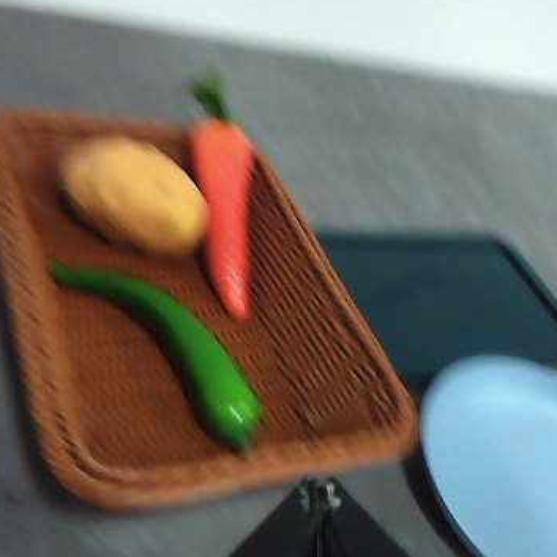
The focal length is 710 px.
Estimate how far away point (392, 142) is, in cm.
75.9
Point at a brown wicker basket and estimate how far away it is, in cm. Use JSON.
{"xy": [104, 436], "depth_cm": 37.3}
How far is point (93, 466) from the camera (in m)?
0.30
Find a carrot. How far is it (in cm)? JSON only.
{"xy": [224, 199], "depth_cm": 47.4}
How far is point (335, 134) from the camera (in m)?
0.73
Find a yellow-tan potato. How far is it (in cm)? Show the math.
Location: (136, 193)
Opposite edges: (59, 169), (206, 216)
Size in the image = √((206 − 59)² + (216 − 169)²) = 154 px
Real size ≈ 9.5 cm
Distance from the camera = focal length × real size ÷ size in the image = 710 × 9.5 ÷ 154 = 43.8 cm
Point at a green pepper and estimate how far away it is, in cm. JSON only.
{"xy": [174, 341], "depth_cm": 40.8}
